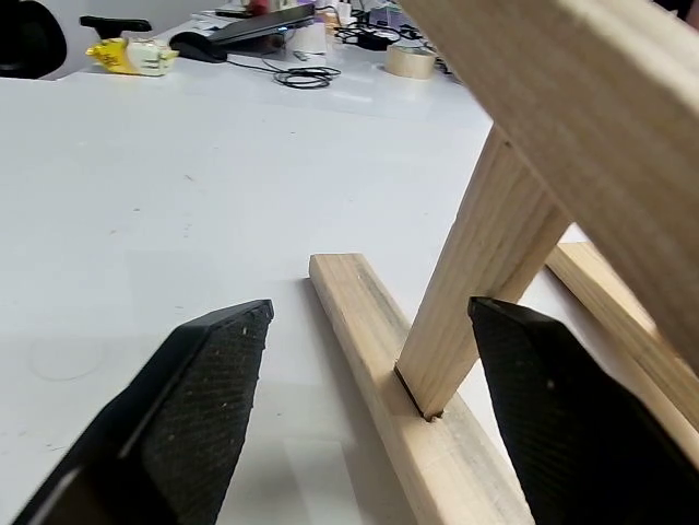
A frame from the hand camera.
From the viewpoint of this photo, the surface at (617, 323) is 209 millimeters away.
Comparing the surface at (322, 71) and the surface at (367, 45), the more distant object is the surface at (367, 45).
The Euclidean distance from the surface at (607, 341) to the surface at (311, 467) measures 199 millimeters.
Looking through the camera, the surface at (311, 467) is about 138 millimeters away.
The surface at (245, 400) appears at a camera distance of 83 millimeters.
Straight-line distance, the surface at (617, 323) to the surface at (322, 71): 671 millimeters.
